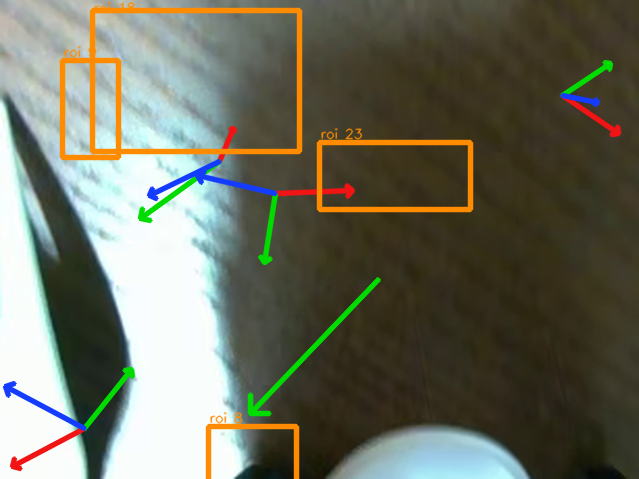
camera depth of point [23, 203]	8.3 cm
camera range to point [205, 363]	9.1 cm
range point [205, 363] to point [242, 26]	4.2 cm
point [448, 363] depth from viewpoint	8.6 cm
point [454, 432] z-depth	8.8 cm
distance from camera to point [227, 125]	8.0 cm
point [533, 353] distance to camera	8.4 cm
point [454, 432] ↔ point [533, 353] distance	1.5 cm
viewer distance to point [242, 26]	7.6 cm
